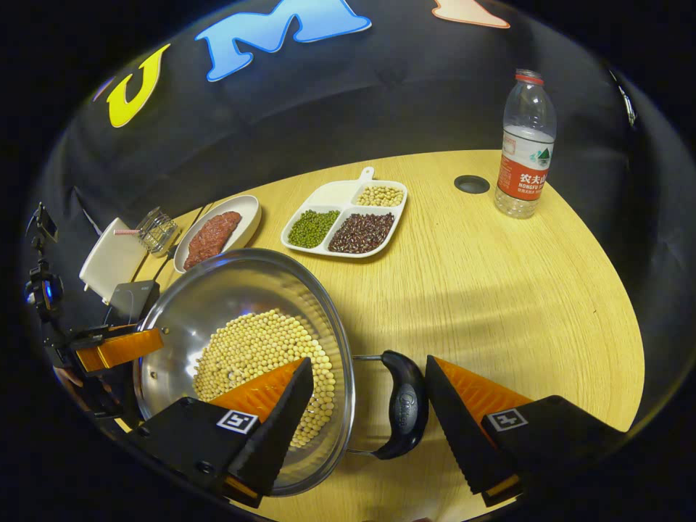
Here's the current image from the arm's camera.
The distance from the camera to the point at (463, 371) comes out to 10.9 centimeters.
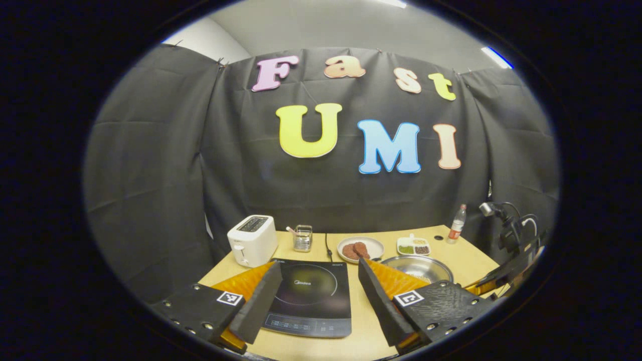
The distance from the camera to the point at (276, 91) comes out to 74.6 centimeters.
